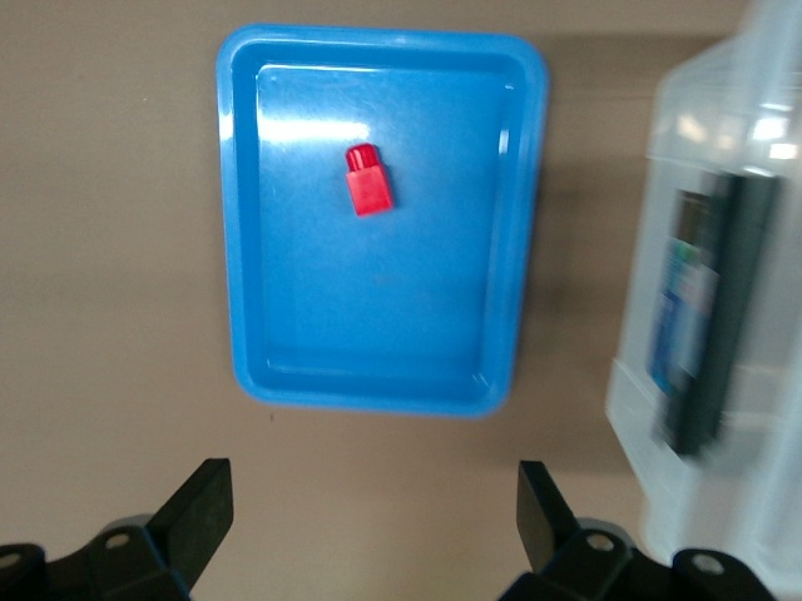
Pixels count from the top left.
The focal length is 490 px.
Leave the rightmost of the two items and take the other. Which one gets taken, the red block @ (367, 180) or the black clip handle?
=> The red block.
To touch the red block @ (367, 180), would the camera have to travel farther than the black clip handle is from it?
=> Yes.
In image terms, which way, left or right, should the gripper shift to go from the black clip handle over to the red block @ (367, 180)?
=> Left.
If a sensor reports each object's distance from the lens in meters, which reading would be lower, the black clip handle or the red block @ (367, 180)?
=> The black clip handle.
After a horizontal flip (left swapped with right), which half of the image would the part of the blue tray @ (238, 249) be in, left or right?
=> Right.
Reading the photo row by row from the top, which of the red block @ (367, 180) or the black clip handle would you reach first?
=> The red block.
